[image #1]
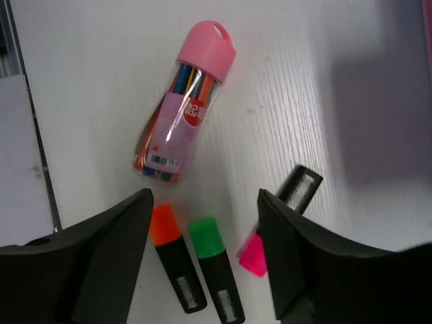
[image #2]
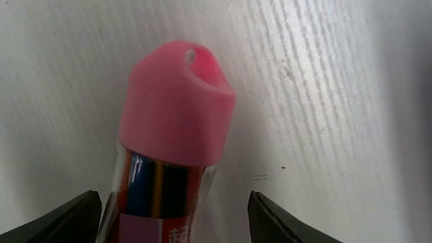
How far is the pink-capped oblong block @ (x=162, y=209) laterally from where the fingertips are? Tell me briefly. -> About 0.1 inches left.
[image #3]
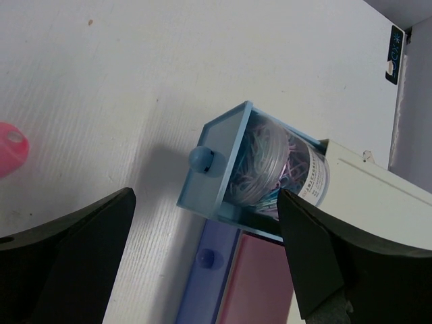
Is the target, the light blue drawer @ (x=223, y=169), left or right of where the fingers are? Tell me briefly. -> My answer: right.
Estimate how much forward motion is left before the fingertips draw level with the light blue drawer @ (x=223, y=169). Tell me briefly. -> 0.7 inches.
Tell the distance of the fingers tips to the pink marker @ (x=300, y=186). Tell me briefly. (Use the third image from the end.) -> Looks like 4.3 inches.
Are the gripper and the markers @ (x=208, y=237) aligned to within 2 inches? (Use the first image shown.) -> no
